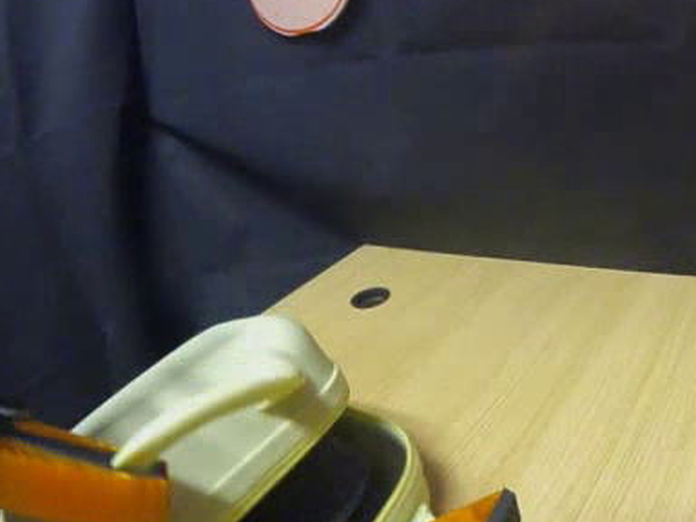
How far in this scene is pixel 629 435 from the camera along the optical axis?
41.2 centimetres

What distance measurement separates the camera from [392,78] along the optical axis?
26.65 inches

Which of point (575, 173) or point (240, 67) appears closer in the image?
point (575, 173)

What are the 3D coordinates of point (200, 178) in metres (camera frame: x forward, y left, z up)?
(1.046, 0.283, 0.158)

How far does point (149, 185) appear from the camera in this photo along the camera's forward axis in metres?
1.086

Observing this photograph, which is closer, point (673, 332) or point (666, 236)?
point (673, 332)

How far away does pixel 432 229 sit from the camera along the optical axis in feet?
2.561

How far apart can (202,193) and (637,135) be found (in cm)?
77.4

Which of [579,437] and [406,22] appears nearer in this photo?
[579,437]

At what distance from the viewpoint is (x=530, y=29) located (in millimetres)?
524

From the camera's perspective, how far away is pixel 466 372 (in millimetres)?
565

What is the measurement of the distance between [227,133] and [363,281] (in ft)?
1.279

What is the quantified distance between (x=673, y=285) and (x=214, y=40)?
78.9cm

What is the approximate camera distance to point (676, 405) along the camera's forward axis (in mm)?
418

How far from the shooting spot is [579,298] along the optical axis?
24.12 inches

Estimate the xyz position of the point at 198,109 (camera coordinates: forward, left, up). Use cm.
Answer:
(99.1, 28.9, 28.2)

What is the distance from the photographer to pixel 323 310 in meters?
0.777

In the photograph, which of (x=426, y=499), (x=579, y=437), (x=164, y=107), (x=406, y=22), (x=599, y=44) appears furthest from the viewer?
(x=164, y=107)

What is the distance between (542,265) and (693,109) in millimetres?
306

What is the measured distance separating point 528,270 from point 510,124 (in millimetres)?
213

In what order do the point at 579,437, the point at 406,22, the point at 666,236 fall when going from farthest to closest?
the point at 406,22 > the point at 666,236 > the point at 579,437

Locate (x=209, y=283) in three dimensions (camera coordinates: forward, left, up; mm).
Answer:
(1043, 258, -44)

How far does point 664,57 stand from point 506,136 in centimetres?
20.8
